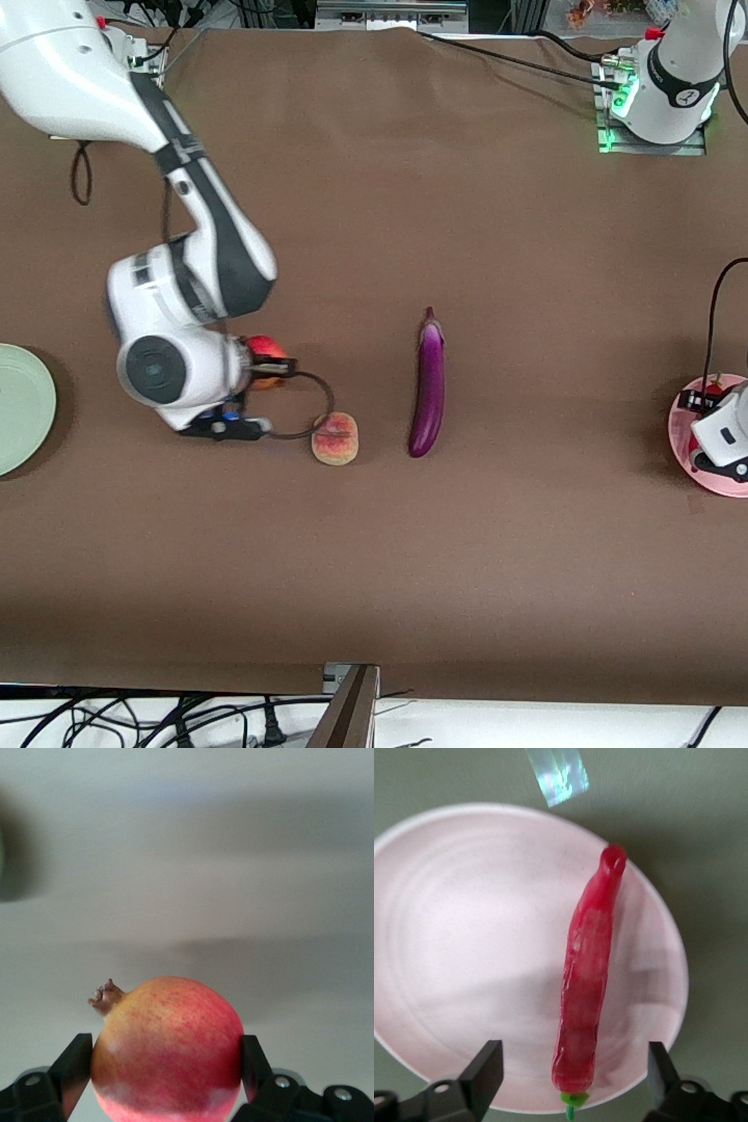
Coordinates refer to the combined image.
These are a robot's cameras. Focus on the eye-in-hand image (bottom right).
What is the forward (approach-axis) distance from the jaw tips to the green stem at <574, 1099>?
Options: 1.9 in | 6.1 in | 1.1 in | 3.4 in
1.1 in
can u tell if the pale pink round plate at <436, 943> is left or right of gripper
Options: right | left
left
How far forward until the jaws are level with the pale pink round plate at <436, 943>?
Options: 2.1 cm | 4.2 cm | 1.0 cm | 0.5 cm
2.1 cm
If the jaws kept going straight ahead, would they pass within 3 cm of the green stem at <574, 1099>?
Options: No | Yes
No
